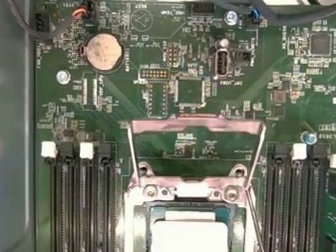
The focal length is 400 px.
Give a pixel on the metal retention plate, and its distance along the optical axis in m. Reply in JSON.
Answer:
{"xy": [198, 120], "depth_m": 0.228}

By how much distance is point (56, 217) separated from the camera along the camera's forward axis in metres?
0.230

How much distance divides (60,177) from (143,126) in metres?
0.056

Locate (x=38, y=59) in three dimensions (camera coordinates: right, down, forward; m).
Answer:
(-0.074, -0.038, 0.230)

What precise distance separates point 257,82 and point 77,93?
4.10 inches

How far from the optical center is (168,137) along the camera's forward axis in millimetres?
230

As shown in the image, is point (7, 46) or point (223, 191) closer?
point (7, 46)

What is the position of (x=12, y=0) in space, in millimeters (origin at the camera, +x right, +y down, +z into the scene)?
(-73, -59, 190)

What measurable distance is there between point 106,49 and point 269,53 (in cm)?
9.3

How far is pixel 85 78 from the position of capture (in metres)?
0.229

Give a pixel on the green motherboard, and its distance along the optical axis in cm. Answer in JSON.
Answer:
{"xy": [189, 58], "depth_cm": 22.8}

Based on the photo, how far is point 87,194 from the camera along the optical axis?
0.752ft

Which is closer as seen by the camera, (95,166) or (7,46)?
(7,46)

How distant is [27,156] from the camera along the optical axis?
225 millimetres

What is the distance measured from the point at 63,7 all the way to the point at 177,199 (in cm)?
12.8

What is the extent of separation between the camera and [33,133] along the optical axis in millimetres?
232

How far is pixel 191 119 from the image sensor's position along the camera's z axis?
228 mm

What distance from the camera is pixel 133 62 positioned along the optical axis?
0.749 ft
